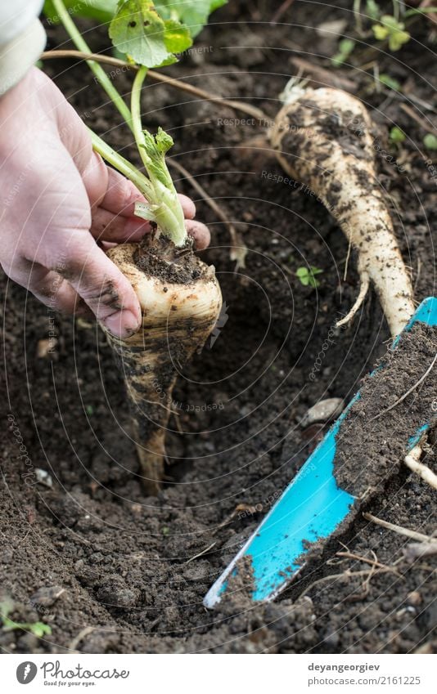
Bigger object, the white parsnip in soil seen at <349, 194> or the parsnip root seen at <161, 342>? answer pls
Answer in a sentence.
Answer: It'd be the white parsnip in soil.
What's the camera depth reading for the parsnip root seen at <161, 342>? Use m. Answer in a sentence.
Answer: I'd estimate 0.524 m.
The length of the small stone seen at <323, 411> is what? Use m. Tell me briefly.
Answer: Probably 0.027 m.
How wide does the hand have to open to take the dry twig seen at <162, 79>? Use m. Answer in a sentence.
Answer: I'd estimate 0.005 m.
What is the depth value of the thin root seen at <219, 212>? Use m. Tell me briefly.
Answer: Around 0.615 m.
